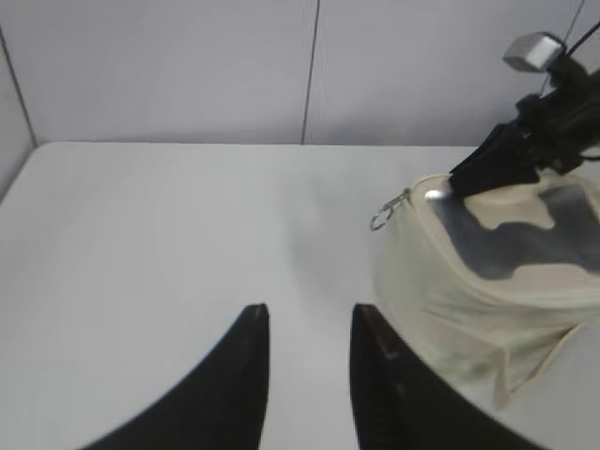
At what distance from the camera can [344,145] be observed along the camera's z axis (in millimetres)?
791

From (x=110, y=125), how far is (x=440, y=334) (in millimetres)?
552

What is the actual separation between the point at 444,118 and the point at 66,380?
66.6cm

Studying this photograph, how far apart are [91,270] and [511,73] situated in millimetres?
684

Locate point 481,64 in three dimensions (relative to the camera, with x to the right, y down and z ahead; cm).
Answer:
(28.6, -25.3, 72.6)

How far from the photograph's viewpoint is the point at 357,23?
64.9cm

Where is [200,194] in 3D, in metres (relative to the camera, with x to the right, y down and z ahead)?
(-0.136, -0.041, 0.631)

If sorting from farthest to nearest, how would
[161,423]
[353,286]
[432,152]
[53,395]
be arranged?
1. [432,152]
2. [353,286]
3. [53,395]
4. [161,423]

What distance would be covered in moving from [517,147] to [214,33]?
16.78 inches

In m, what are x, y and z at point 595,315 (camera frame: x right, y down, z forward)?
(0.241, 0.073, 0.383)

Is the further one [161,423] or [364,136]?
[364,136]

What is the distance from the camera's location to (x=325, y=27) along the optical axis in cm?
64.5

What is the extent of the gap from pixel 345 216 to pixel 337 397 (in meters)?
0.255

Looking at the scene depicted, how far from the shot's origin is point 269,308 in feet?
1.644

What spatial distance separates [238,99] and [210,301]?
337 millimetres

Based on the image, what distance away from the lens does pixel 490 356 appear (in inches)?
15.57

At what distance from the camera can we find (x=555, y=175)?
18.43 inches

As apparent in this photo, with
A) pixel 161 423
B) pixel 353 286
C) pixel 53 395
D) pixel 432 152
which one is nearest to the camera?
pixel 161 423

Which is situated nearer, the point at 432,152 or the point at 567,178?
the point at 567,178

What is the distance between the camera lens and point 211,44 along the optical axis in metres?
0.632

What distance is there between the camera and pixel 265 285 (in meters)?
0.523

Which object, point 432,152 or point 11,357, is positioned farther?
point 432,152

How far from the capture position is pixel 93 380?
0.426 meters
